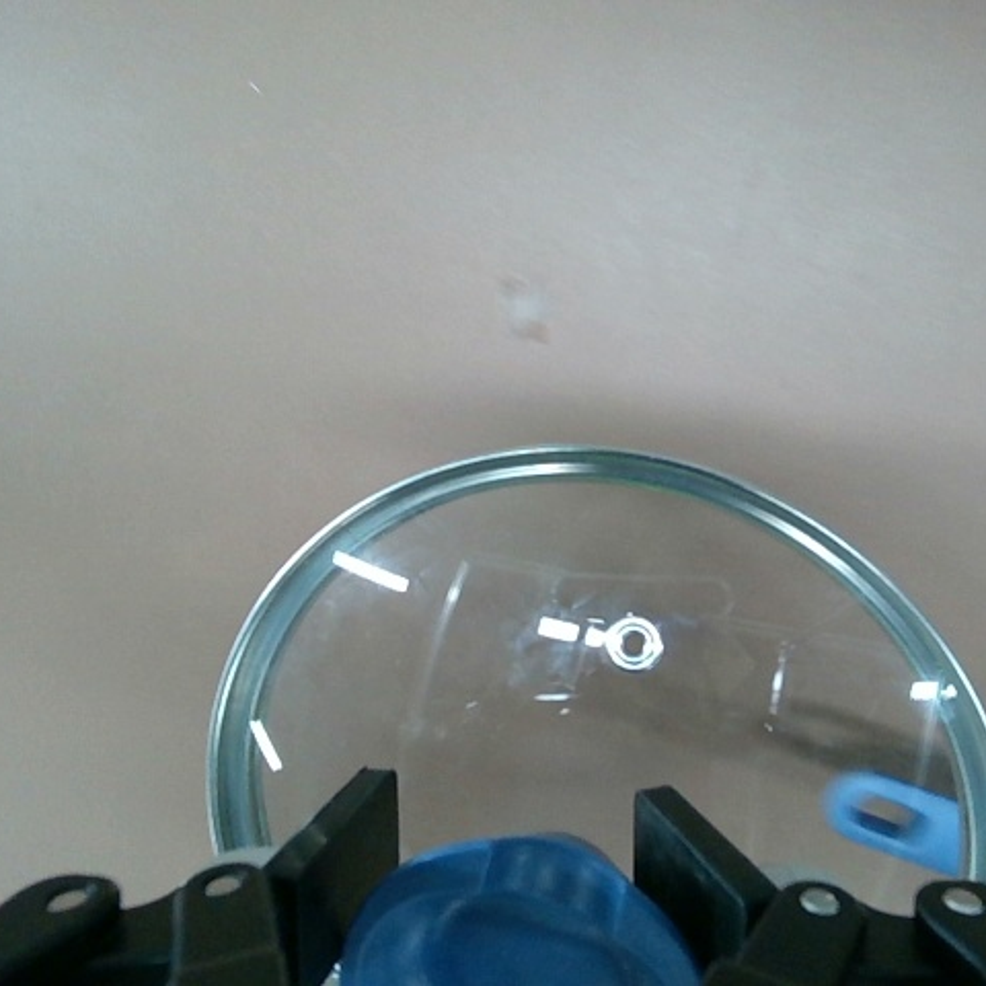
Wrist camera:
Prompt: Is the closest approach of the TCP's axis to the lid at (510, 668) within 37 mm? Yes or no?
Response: No.

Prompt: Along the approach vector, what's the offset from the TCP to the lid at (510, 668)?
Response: Estimated 305 mm.

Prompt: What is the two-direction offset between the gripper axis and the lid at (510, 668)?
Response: You'd move 25 mm left and 64 mm down.

